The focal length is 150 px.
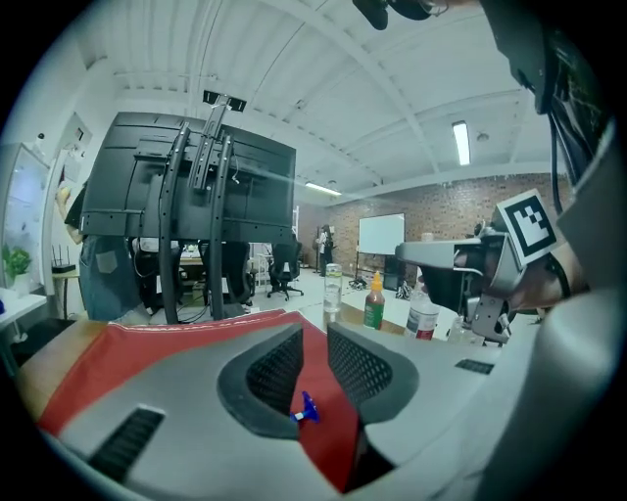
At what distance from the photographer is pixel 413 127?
1.612 metres

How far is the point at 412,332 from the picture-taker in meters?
0.256

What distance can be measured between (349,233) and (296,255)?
273.6cm

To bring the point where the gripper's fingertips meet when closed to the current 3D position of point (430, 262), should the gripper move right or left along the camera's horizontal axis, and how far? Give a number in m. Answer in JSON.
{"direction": "right", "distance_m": 0.130}

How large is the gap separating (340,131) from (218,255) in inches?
112.05

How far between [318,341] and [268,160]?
993 millimetres

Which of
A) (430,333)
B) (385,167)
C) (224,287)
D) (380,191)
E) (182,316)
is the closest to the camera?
(430,333)

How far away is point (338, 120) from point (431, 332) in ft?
9.383

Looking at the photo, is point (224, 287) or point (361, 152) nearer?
point (224, 287)

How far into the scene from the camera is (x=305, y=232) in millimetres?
5745

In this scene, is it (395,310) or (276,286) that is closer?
(395,310)

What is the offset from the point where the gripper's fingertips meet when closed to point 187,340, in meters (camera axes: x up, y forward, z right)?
(-0.193, 0.173, -0.340)

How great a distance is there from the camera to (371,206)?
4267mm

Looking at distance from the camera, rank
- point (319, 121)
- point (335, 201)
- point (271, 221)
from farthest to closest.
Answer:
point (335, 201) > point (319, 121) > point (271, 221)

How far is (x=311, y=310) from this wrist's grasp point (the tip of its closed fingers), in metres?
0.491

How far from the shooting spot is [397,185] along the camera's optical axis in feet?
11.862

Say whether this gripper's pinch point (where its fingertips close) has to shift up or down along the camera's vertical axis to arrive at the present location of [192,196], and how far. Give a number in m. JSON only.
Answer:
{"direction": "up", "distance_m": 0.301}

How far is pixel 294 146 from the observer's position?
272.5 centimetres

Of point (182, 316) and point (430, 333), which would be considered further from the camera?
point (182, 316)

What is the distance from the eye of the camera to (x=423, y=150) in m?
2.319

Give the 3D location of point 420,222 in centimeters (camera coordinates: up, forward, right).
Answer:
(61.2, 314.3, 264.7)

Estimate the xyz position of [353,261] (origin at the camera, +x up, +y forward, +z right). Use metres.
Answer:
(-0.464, 4.675, 1.302)

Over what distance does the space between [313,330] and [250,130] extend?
10.334 feet

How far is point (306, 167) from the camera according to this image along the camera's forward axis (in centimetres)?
367.2

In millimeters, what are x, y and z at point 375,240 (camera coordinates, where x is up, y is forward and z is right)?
(179, 3487, 1550)

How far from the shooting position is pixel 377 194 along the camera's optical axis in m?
4.108

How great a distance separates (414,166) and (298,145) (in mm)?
2877
